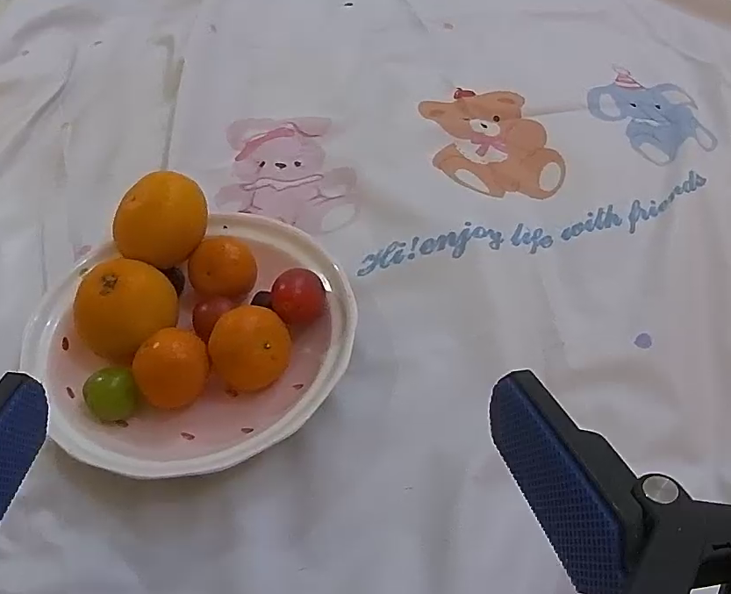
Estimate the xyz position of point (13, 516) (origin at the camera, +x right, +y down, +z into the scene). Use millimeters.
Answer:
(-177, 124, 225)

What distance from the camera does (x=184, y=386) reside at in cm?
26.7

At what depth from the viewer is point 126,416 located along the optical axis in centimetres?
26.8

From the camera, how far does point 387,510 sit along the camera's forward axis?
24.0 cm

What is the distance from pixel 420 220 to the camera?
1.159ft

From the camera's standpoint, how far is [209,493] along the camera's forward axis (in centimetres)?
25.0

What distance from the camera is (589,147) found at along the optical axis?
0.393 meters

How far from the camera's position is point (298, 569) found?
224 mm

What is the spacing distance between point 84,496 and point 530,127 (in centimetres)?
40.6

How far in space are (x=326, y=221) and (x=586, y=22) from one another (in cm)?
42.0

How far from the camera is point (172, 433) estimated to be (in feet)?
0.890

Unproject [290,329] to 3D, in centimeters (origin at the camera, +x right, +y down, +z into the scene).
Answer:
(-4.3, 1.9, 30.8)

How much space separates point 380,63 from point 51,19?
0.401 m

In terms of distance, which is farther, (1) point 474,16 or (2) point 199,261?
(1) point 474,16

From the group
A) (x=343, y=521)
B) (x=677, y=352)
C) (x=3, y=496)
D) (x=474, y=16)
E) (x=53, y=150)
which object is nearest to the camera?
(x=3, y=496)

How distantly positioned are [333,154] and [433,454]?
249 millimetres

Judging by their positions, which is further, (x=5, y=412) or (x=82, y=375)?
(x=82, y=375)

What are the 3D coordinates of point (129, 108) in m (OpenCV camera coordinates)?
(-0.222, -0.178, 0.457)

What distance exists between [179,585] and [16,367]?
173 mm

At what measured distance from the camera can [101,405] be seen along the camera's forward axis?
26.1 cm

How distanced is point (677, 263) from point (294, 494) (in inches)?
10.61

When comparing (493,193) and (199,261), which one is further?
(493,193)

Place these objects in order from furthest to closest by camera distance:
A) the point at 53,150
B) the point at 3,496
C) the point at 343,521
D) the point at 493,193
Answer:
the point at 53,150, the point at 493,193, the point at 343,521, the point at 3,496
